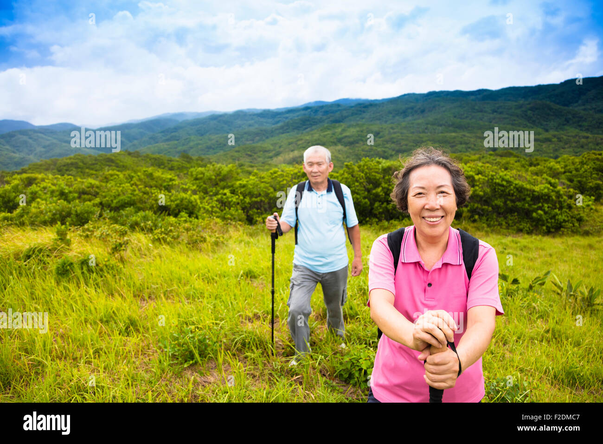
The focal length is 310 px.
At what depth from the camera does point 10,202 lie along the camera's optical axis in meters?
9.15

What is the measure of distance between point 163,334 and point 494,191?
524 inches

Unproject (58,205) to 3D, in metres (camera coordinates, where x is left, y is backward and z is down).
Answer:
(6.32, -8.07, -0.44)

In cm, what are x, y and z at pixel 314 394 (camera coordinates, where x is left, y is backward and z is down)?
(-11, -267, 148)

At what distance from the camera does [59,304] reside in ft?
12.6

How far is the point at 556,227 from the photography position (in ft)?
38.8

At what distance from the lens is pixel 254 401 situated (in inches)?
99.5

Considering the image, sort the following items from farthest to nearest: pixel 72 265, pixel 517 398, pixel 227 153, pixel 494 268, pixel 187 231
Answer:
pixel 227 153
pixel 187 231
pixel 72 265
pixel 517 398
pixel 494 268

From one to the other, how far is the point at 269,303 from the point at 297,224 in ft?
4.31

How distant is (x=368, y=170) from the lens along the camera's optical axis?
42.0 ft

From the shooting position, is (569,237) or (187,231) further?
(569,237)

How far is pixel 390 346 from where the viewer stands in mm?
1493

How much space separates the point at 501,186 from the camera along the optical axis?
1241 centimetres

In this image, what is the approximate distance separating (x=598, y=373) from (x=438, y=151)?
10.5 ft

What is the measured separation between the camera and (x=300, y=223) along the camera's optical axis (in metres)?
3.36

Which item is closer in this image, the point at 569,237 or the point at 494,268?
the point at 494,268

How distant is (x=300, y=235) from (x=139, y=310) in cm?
228

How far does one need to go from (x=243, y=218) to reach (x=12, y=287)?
25.3ft

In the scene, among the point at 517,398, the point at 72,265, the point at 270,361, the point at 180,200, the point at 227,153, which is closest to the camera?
the point at 517,398

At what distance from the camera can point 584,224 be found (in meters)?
11.7

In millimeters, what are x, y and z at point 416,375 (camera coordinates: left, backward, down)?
(-524, -1420, 700)

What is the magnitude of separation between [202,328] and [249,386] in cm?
104

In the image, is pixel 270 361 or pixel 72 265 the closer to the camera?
pixel 270 361
